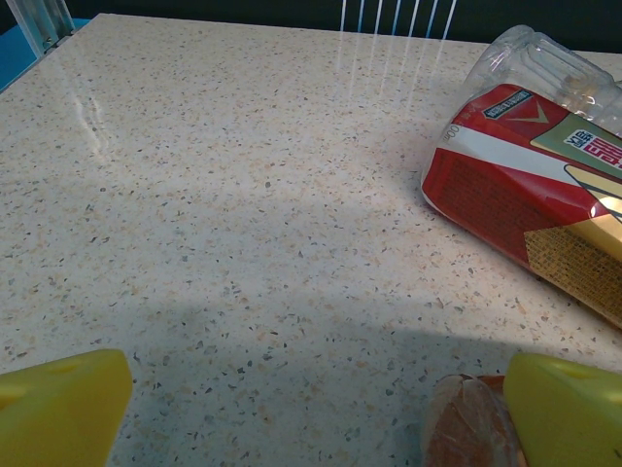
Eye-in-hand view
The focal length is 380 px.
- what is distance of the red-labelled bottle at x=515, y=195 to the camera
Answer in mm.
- That's 169 millimetres.
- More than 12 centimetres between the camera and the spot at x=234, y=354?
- yes
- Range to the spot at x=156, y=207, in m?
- 0.217 metres or so.
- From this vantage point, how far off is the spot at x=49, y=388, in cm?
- 7.1 centimetres from the camera.
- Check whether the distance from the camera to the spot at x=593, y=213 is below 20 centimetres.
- yes
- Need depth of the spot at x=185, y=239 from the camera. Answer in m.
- 0.202 metres or so.
